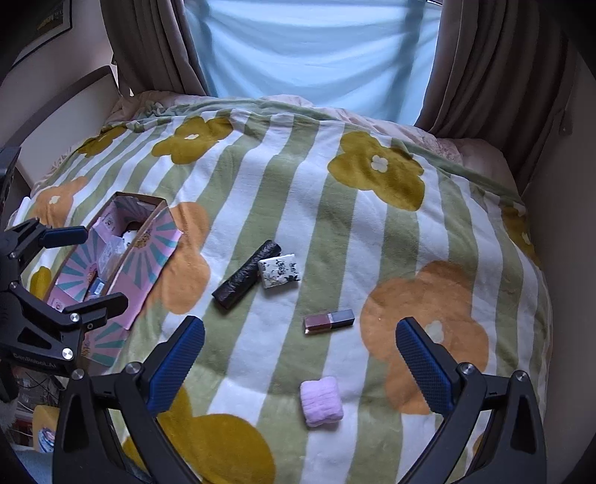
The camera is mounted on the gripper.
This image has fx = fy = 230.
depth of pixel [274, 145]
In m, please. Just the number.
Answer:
0.577
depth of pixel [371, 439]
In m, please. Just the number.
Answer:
0.230
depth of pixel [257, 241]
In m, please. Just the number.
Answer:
0.440
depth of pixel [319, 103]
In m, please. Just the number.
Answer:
0.894
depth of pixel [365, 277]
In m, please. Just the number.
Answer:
0.402
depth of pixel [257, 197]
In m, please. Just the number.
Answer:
0.484
